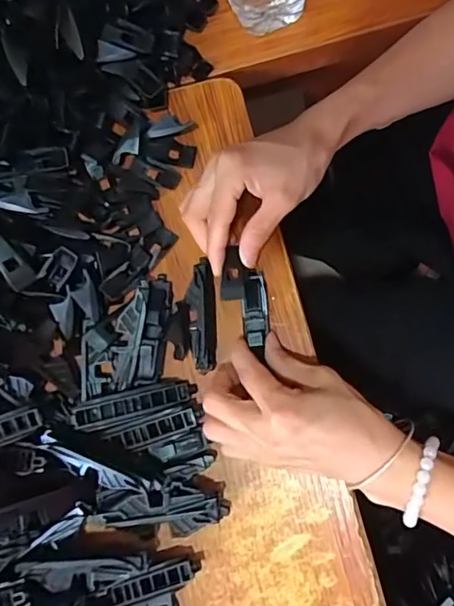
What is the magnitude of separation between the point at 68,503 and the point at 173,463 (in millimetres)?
70

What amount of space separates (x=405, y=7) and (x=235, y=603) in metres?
0.473

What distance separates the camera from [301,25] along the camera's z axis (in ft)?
1.305

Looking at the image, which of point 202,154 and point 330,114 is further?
point 202,154

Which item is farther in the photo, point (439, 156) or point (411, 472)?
point (439, 156)

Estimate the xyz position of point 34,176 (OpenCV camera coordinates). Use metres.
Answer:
(-0.142, -0.099, 0.398)

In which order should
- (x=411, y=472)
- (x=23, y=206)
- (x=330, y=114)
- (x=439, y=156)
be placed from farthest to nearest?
(x=439, y=156) > (x=23, y=206) > (x=330, y=114) > (x=411, y=472)

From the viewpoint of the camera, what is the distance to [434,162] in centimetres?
43.7

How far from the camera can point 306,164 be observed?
1.069 ft

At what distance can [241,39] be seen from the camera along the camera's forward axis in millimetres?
407

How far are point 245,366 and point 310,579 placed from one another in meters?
0.150

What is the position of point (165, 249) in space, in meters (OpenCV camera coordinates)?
(-0.043, -0.043, 0.387)

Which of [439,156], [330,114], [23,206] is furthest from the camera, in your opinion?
[439,156]

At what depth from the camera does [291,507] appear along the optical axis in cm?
35.3

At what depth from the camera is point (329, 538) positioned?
345 mm

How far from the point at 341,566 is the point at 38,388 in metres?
0.242

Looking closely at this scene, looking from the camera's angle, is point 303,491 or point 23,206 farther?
point 23,206

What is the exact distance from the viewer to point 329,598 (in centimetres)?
33.9

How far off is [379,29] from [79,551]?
454 millimetres

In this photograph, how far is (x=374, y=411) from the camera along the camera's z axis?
0.308m

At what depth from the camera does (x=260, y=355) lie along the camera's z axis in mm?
352

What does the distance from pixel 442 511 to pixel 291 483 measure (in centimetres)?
10.3

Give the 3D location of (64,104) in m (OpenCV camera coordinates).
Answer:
(-0.118, -0.151, 0.384)
